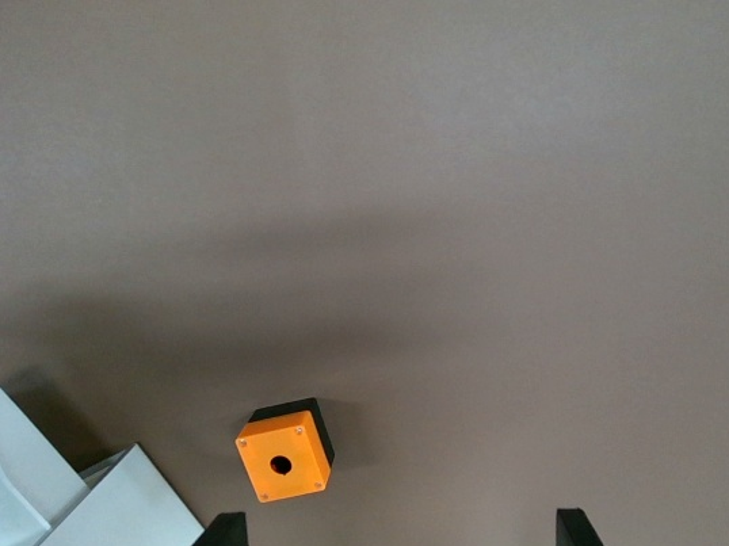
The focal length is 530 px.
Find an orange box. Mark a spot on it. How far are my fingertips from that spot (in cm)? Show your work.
Where the fingertips would meet: at (402, 518), depth ≈ 16.4 cm
Orange box: at (285, 443), depth ≈ 52.0 cm
Forward = object depth - fingertip depth = 52.0 - 16.4 = 35.6 cm
Right of the fingertips ≈ -14.0 cm
Down from the fingertips ≈ 5.6 cm
Straight-line distance = √(forward² + right² + down²) = √(35.6² + (-14.0)² + 5.6²) = 38.7 cm
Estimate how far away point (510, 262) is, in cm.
52.6
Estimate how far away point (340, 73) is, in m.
0.47
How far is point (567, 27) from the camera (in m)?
0.46
